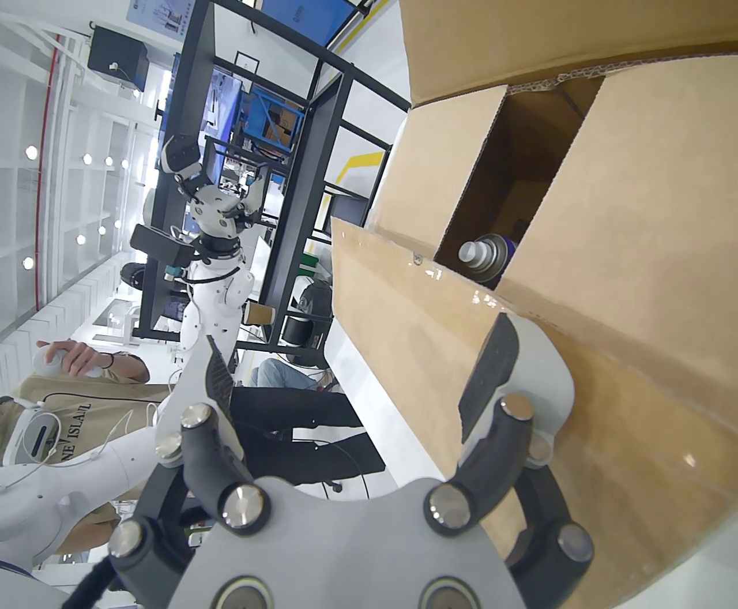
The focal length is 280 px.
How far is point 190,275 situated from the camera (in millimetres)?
451

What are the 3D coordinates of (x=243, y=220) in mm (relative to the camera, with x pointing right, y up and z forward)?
(-162, 125, 395)

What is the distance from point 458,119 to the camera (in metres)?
0.214

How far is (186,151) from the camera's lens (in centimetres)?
36.1

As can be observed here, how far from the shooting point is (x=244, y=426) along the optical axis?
0.892m

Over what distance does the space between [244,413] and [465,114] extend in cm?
97.4

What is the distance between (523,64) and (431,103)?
101 mm

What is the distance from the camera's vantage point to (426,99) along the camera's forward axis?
24.5cm

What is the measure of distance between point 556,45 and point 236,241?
1.438ft

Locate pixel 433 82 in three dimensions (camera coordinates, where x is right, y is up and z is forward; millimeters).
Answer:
(70, 199, 228)

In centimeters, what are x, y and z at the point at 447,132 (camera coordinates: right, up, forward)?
(7.8, 14.9, 22.5)

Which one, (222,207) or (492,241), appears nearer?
(492,241)

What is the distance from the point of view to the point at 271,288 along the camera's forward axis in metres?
0.937

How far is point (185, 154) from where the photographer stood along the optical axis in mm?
361

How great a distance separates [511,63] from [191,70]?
0.701 m

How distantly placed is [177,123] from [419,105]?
0.587m

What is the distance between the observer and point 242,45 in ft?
11.426

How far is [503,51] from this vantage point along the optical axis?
163 millimetres

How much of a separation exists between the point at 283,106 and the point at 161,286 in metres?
3.909
